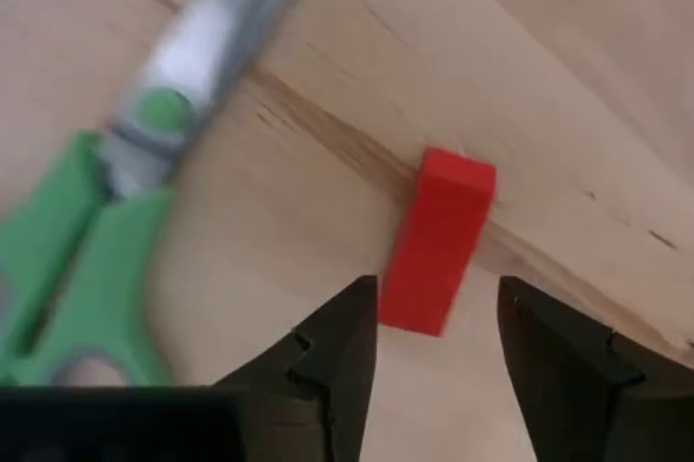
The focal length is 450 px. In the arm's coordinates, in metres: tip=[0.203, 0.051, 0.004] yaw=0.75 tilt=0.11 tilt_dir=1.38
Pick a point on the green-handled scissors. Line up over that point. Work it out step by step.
Green-handled scissors: at (90, 218)
Going straight down, the gripper lands at: (439, 282)
Offset right in the image ≈ -0.081 m
Offset up in the image ≈ 0.019 m
Image right, in the arm's axes = (cos(yaw), sin(yaw)) = (cos(0.75), sin(0.75)) = (0.732, 0.682)
Image up, in the arm's axes = (-sin(yaw), cos(yaw)) = (-0.682, 0.732)
Move = offset right · image right + offset up · image up = -0.081 · (0.732, 0.682) + 0.019 · (-0.682, 0.732) = (-0.072, -0.041) m
Target = tip + move = (0.203, 0.051) + (-0.072, -0.041) = (0.131, 0.010) m
Length of the move = √((-0.072)² + (-0.041)²) = 0.083 m
Lined up before the move (within 0.02 m)? 0.083 ≥ 0.02, so no
